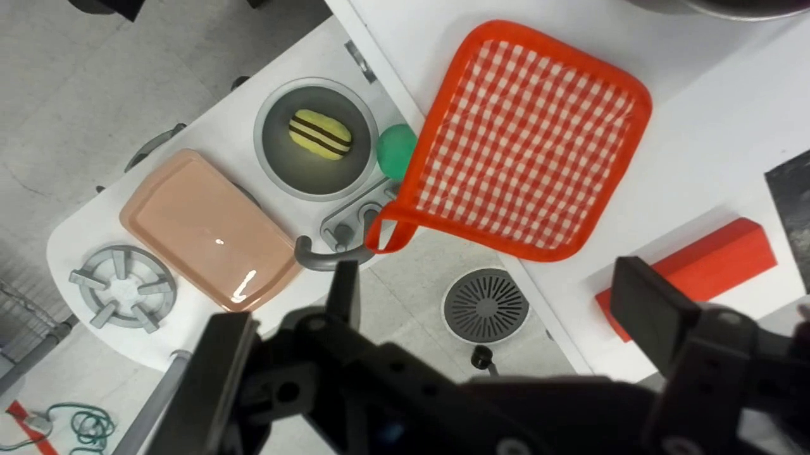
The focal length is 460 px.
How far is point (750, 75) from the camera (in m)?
0.228
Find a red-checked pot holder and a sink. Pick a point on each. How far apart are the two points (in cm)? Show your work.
Red-checked pot holder: pixel (525, 142), depth: about 23.0 cm
Sink: pixel (272, 165), depth: about 61.6 cm
Gap in the image plane: about 23.8 cm
Depth gap = 61.6 - 23.0 = 38.6 cm
Distance = sqrt(gap in the image plane^2 + depth gap^2) = sqrt(23.8^2 + 38.6^2) = 45.3 cm
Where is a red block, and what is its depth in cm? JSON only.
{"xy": [715, 262], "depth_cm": 25.0}
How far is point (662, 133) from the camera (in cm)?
23.9
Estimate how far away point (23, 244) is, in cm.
110.2
